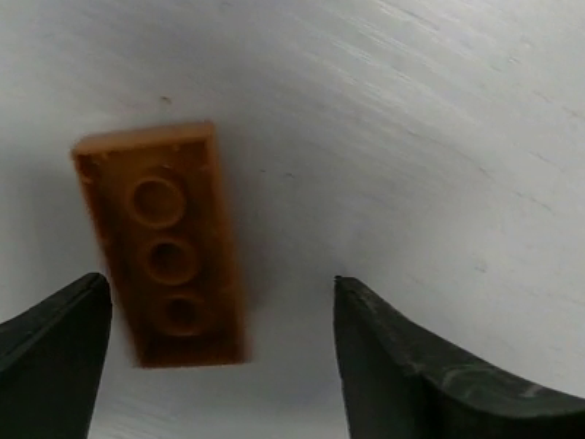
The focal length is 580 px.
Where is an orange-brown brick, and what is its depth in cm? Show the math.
Pixel: (152, 181)
Edges: (107, 259), (232, 237)
Span in pixels = sqrt((232 - 107)**2 + (259 - 237)**2) = 127 px
Real span ~ 3.0 cm
Distance from the camera = focal length * real span / span in pixels = 580 * 3.0 / 127 = 13.7 cm
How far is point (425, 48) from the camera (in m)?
0.122
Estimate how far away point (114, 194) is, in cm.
13.0
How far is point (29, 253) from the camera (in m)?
0.155
